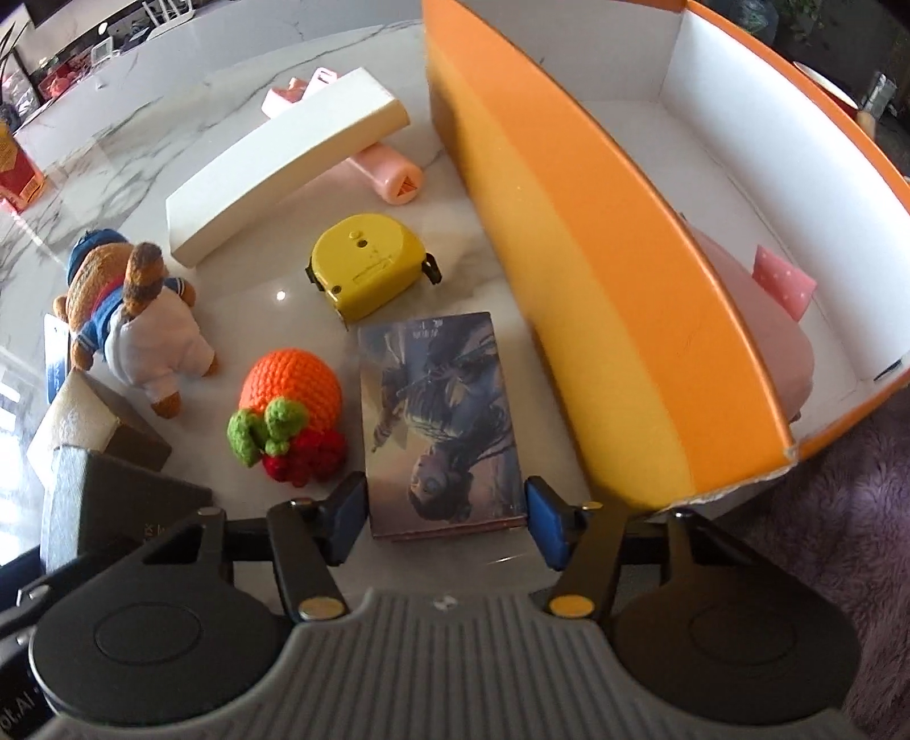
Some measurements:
To keep the pink tube from colliding with the plush bear, which sideways direction in the image should it not be moved, right or left? Answer in JSON. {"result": "left"}
Suppose the frame gets spun around a half turn. Would the pink tube then be to the left or right of the plush bear? Answer in JSON. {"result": "left"}
Is a left pan the correct fix for the orange storage box near 598,274 being off-centre? Answer in JSON. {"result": "no"}
